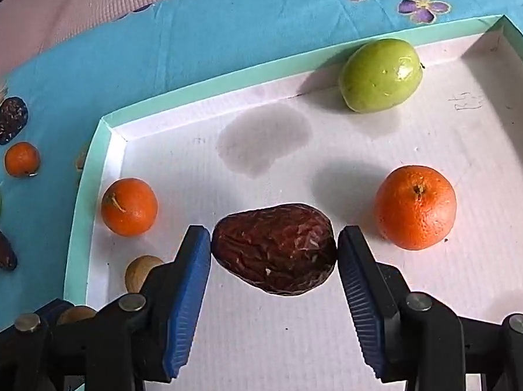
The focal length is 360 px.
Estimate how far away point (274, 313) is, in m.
0.162
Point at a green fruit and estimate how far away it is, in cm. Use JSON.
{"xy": [381, 82], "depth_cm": 18.3}
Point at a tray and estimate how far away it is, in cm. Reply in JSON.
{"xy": [508, 131], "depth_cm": 17.4}
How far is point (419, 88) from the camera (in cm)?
20.9
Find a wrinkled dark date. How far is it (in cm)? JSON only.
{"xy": [274, 256], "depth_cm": 11.5}
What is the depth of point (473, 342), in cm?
6.5
